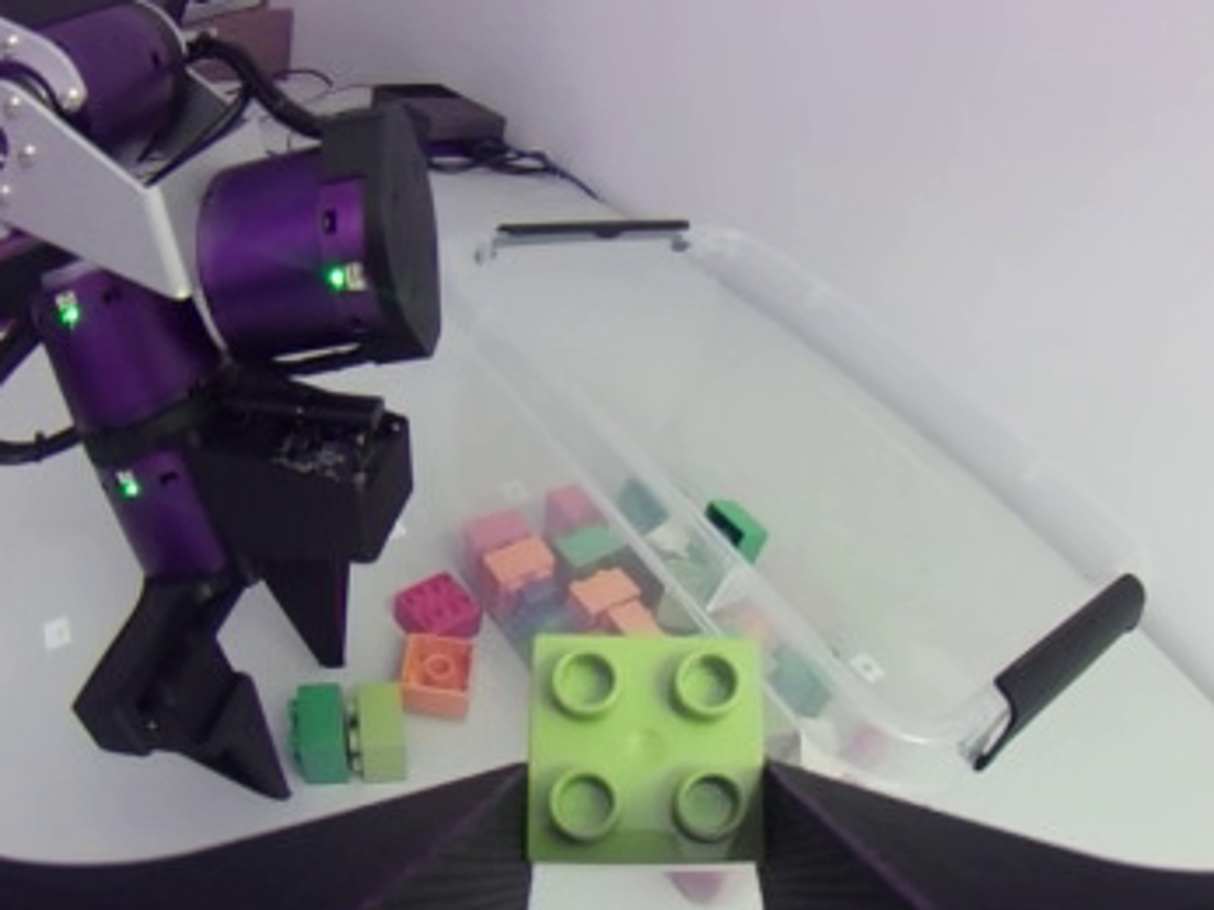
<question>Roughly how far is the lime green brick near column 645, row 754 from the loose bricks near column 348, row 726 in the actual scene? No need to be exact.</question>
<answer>Roughly 26 cm.</answer>
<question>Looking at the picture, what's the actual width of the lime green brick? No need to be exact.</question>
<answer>Roughly 3 cm.</answer>
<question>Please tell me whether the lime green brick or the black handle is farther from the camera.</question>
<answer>The black handle.</answer>
